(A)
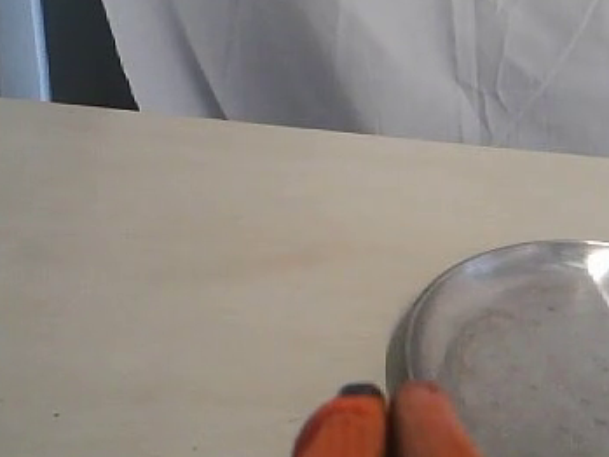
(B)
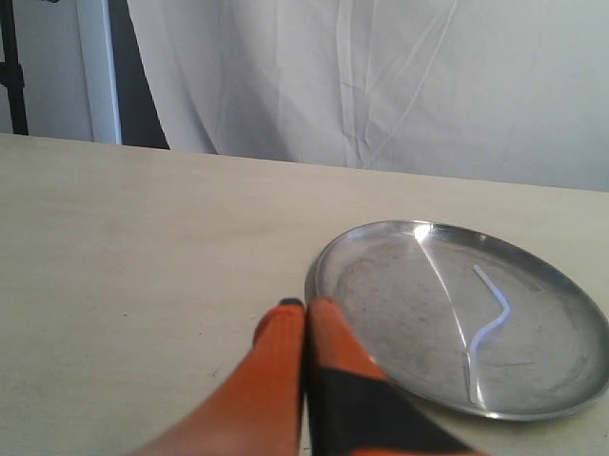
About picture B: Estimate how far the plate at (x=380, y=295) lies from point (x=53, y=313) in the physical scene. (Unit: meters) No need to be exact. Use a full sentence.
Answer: In the real scene, point (x=53, y=313) and the plate at (x=380, y=295) are separated by 0.27 m, point to point.
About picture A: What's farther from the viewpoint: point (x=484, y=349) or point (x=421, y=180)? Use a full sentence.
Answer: Of point (x=484, y=349) and point (x=421, y=180), the more distant from the viewpoint is point (x=421, y=180).
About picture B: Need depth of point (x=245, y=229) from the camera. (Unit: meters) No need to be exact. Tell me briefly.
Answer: Looking through the camera, point (x=245, y=229) is about 0.52 m away.
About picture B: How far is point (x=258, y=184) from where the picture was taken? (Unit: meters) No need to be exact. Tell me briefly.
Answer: The camera sees point (x=258, y=184) at a depth of 0.62 m.
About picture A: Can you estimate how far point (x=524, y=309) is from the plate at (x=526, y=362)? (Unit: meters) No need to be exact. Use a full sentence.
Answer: Going straight from the plate at (x=526, y=362) to point (x=524, y=309) covers 0.05 m.
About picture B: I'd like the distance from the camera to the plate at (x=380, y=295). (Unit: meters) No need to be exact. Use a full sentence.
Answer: Relative to the camera, the plate at (x=380, y=295) sits at a depth of 0.43 m.
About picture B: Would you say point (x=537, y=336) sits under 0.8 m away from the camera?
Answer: Yes.
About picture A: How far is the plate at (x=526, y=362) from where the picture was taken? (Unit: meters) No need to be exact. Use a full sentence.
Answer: Looking through the camera, the plate at (x=526, y=362) is about 0.44 m away.
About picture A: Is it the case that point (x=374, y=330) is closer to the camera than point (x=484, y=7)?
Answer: Yes.
